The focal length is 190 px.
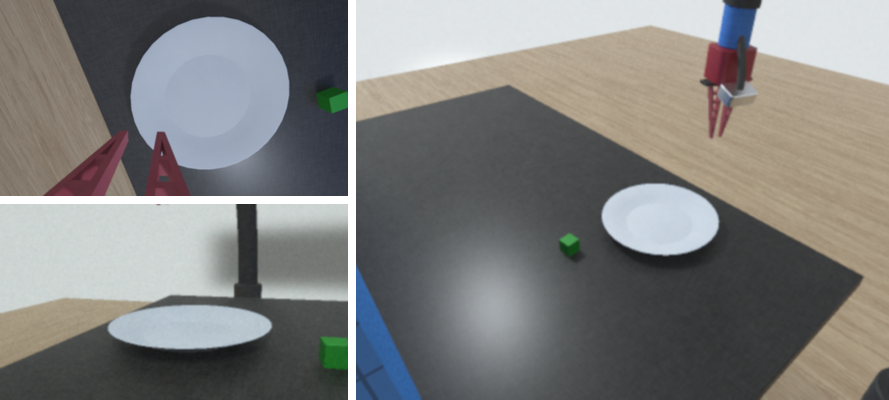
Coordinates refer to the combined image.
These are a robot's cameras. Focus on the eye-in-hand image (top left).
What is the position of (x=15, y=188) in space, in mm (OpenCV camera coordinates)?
(-1208, 686, 1432)

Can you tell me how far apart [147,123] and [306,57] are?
11.57 inches

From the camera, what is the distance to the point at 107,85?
1.059 feet

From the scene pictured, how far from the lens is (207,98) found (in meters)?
0.331

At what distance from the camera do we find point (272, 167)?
38.2 centimetres

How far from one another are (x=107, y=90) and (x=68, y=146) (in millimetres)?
1255

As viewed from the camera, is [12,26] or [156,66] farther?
[12,26]

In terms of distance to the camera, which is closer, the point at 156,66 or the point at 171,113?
the point at 156,66

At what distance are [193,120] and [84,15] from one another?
0.815 feet

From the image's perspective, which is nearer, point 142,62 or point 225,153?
point 142,62

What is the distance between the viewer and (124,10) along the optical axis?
0.950 feet

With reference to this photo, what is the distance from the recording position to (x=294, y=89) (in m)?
0.335

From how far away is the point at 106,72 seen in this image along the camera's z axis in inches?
12.46

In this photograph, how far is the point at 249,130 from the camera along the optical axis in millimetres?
343

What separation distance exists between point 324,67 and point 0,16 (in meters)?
1.537

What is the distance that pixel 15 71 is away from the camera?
1.180 metres

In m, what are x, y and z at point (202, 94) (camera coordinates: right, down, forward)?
(0.050, -0.006, 0.328)
